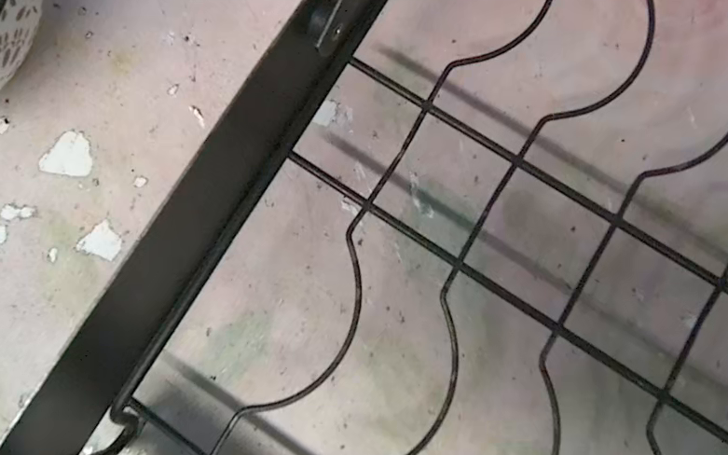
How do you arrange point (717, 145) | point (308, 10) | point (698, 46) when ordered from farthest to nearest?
point (698, 46) → point (717, 145) → point (308, 10)

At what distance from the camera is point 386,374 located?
8.74 inches

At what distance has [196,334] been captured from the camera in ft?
0.757

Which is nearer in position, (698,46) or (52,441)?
(52,441)

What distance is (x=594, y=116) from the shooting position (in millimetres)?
226

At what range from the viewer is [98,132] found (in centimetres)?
24.5

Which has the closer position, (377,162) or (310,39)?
(310,39)

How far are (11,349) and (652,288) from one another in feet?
0.752

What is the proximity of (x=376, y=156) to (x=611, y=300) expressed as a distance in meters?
0.094

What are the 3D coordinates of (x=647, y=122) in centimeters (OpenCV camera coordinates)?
(10.2, -3.6, 22.4)

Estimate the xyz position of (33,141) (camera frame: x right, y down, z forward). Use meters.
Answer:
(-0.130, -0.032, 0.247)

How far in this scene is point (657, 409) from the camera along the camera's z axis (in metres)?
0.200

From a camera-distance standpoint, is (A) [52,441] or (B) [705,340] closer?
(A) [52,441]

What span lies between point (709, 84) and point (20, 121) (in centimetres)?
26.3

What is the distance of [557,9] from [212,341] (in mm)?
172

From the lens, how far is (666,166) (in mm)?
222

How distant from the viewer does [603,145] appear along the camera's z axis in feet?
0.736

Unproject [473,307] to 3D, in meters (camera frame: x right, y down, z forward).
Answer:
(0.038, 0.025, 0.222)

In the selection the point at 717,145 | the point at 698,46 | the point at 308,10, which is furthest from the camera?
the point at 698,46

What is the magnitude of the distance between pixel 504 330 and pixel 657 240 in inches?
2.38

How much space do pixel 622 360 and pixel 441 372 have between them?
0.197ft

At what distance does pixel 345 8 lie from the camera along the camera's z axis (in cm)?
18.2

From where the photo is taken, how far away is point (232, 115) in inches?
6.55
